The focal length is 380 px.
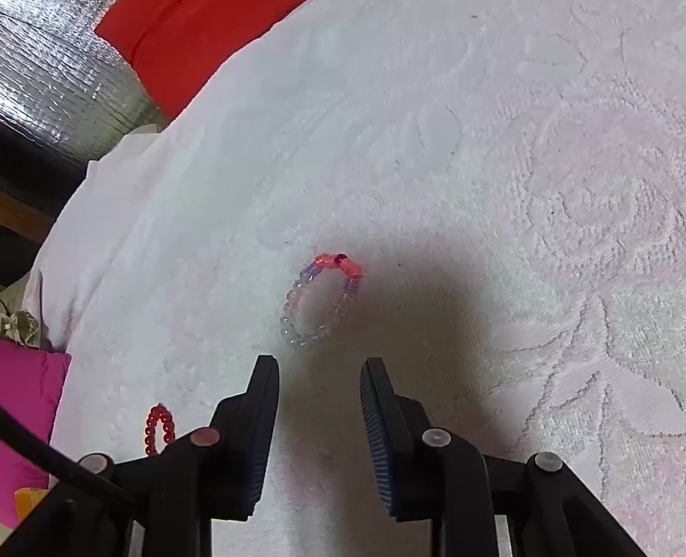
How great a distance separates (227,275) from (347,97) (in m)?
0.171

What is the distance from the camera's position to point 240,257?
0.277m

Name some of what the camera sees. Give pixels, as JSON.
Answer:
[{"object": "pale bead bracelet", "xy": [321, 298]}]

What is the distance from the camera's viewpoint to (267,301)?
24.2cm

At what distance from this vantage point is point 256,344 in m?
0.234

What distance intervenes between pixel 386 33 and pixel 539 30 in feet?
0.473

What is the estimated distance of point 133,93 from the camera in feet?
2.503

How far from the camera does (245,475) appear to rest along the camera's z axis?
0.238ft

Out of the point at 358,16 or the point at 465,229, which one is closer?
the point at 465,229

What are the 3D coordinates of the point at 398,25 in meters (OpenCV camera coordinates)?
(0.055, -0.227, 0.280)

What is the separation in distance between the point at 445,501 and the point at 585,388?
0.100 meters

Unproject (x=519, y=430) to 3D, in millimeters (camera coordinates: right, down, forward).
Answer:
(73, 62, 132)

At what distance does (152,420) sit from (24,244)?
88.3 cm

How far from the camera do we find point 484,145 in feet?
0.628

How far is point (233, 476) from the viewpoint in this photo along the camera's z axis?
2.84 inches

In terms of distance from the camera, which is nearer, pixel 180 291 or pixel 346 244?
pixel 346 244

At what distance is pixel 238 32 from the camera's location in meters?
0.539

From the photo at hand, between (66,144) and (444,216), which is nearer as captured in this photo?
(444,216)
